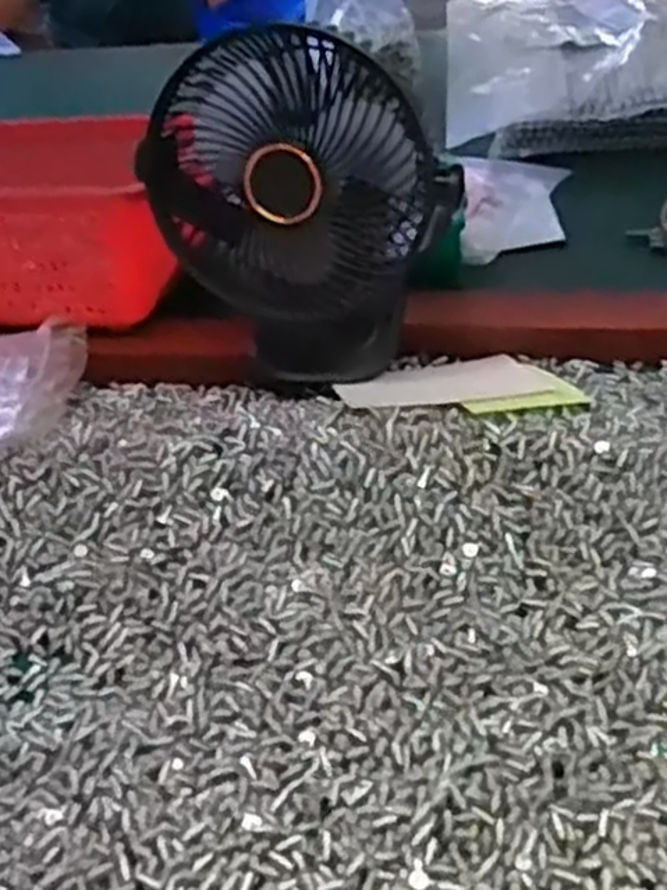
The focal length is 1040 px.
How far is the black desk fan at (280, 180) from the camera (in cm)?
56.0
